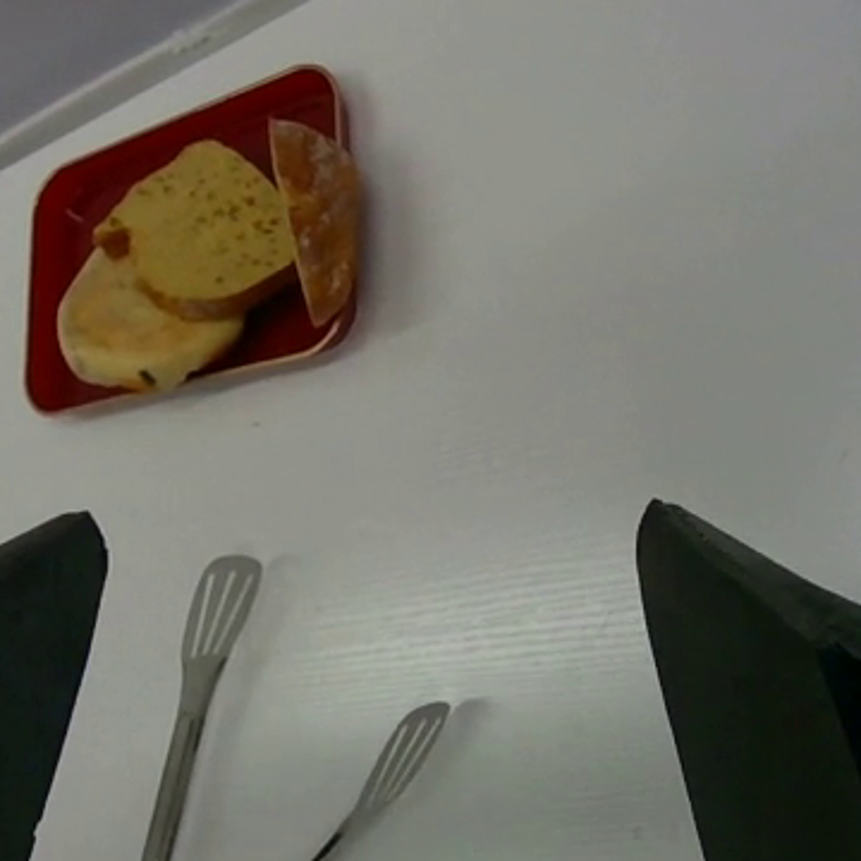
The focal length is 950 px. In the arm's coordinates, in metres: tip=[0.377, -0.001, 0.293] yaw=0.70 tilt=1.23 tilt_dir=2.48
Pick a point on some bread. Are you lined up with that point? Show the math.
Bread: at (202, 233)
Going straight down, the gripper lands at: (741, 624)
Gap right in the picture ≈ -0.233 m
Gap up in the picture ≈ 0.205 m
Picture right, in the arm's axes = (cos(yaw), sin(yaw)) = (cos(0.70), sin(0.70)) = (0.765, 0.644)
Picture up, in the arm's axes = (-sin(yaw), cos(yaw)) = (-0.644, 0.765)
Move = gap right × picture right + gap up × picture up = -0.233 × (0.765, 0.644) + 0.205 × (-0.644, 0.765) = (-0.310, 0.007) m
New position = tip + move = (0.377, -0.001) + (-0.310, 0.007) = (0.067, 0.006) m
Distance to move = √((-0.310)² + 0.007²) = 0.310 m
Lined up (within 0.02 m)? 0.310 ≥ 0.02, so no
